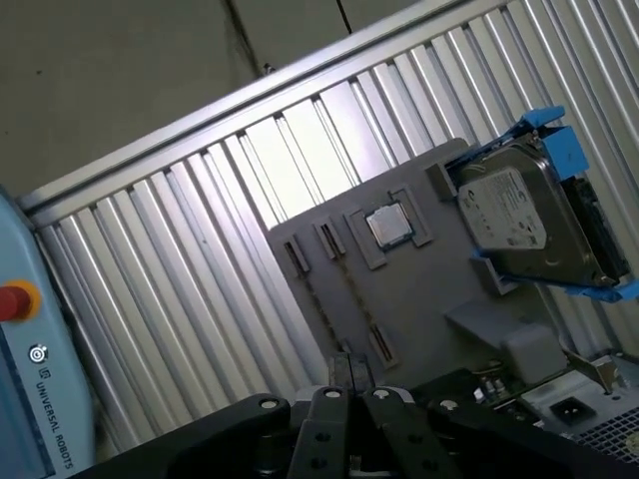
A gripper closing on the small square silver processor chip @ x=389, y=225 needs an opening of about 3.3 centimeters.
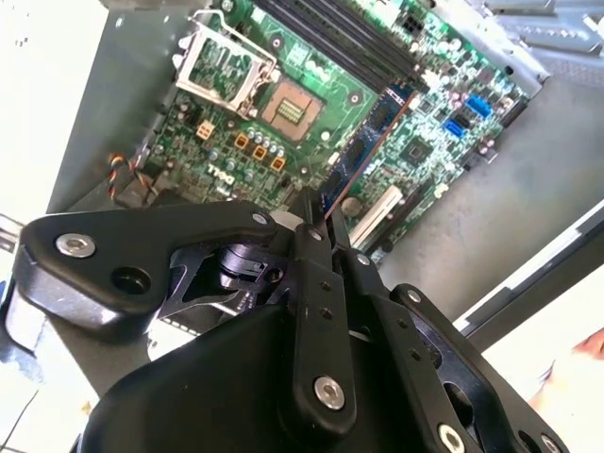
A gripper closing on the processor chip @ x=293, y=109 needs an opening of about 3.9 centimeters.
